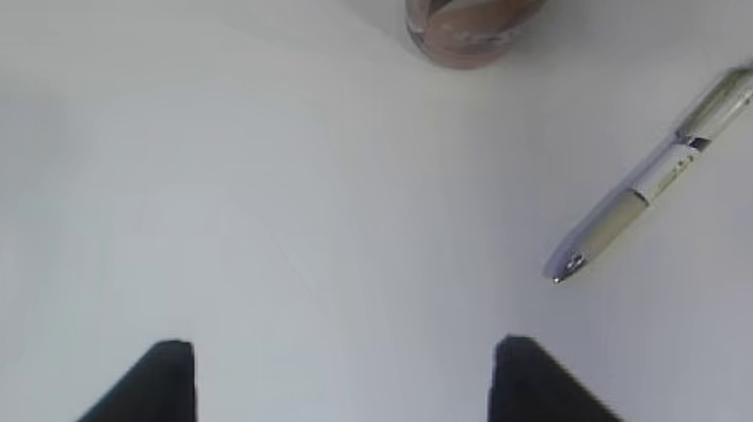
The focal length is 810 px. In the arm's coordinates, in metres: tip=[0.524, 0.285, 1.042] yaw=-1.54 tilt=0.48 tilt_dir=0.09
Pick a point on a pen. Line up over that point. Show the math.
Pen: pixel (742, 85)
Where the gripper would land: (350, 310)
Error right in the image ~ 0.179 m
Error up in the image ~ 0.107 m
Image right, in the arm's axes = (cos(yaw), sin(yaw)) = (cos(-1.54), sin(-1.54)) = (0.031, -1.000)
Image up, in the arm's axes = (-sin(yaw), cos(yaw)) = (1.000, 0.031)
Move = error right * image right + error up * image up = 0.179 * (0.031, -1.000) + 0.107 * (1.000, 0.031) = (0.113, -0.176) m
Target = tip + move = (0.524, 0.285) + (0.113, -0.176) = (0.637, 0.109) m
Length of the move = sqrt(0.113**2 + (-0.176)**2) = 0.209 m
Lined up already (within 0.02 m)? 0.209 >= 0.02, so no
